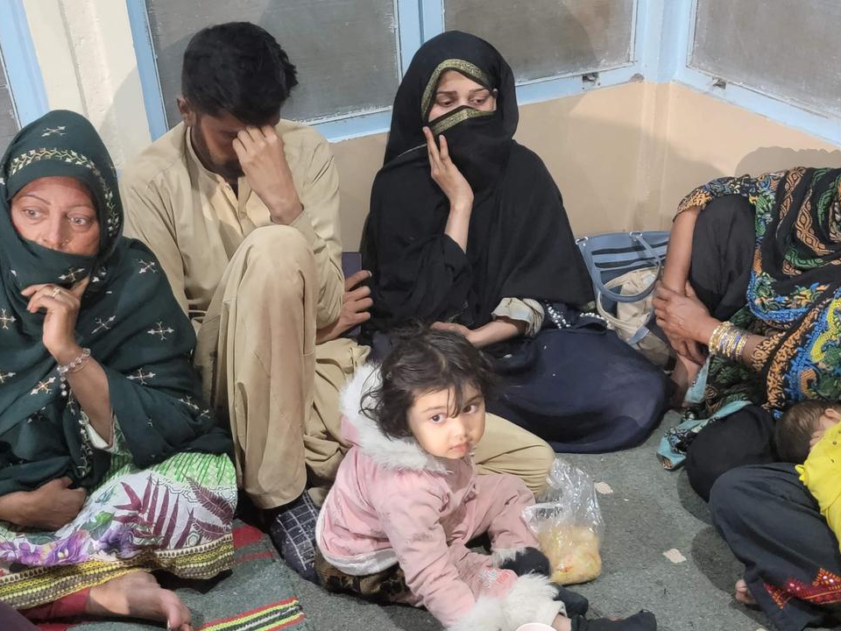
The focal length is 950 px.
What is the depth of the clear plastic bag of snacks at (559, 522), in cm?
225.4
